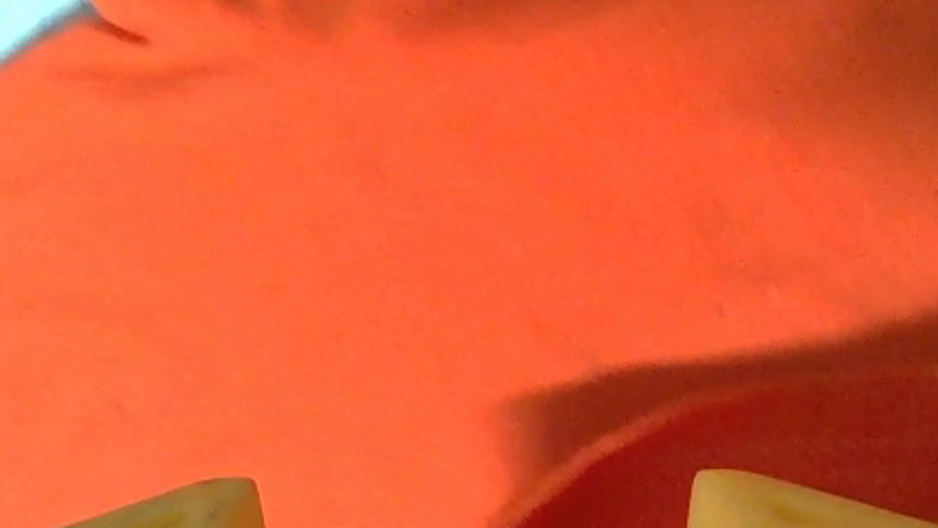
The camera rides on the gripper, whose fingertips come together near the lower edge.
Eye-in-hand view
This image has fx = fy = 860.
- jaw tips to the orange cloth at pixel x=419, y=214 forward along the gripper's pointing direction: 8.6 cm
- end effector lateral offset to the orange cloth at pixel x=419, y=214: left: 1.0 cm
